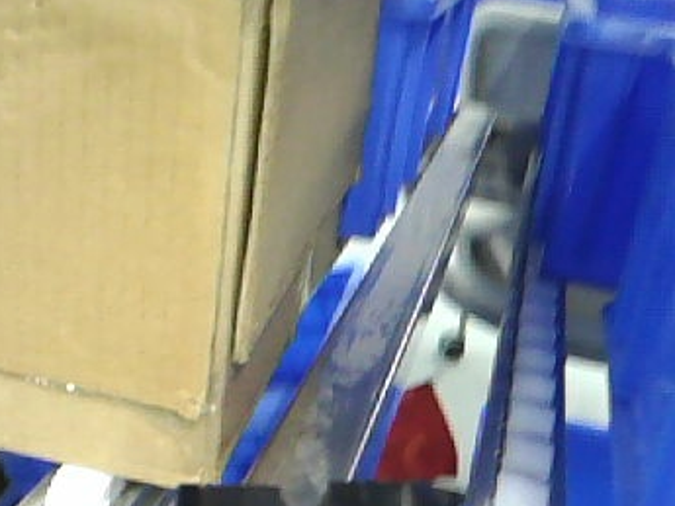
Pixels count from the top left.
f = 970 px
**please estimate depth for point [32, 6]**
Around 12.1 inches

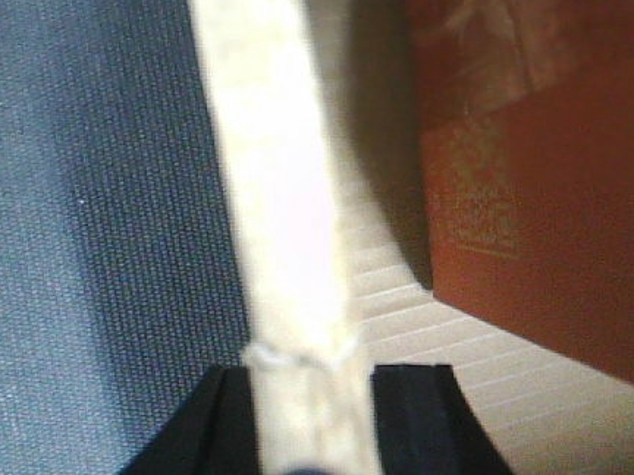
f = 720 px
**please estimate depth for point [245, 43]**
Around 2.8 inches

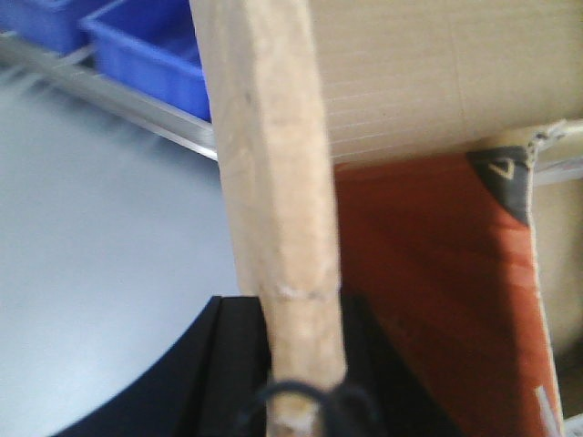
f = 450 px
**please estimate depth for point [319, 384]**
Around 3.0 inches

